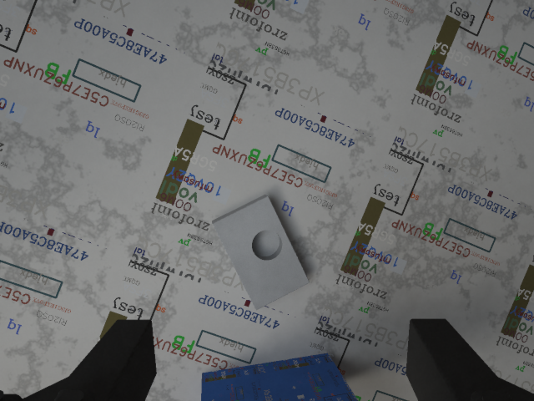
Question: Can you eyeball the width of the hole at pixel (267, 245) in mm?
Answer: 27 mm

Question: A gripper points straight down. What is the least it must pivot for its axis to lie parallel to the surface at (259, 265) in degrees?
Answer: 90 deg

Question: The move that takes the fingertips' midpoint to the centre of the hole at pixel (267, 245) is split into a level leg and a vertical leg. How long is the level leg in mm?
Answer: 40 mm

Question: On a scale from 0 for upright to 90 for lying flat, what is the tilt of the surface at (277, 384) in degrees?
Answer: 0 deg

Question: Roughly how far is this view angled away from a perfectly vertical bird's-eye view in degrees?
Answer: 9 deg

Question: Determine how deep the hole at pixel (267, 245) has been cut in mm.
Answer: 15 mm

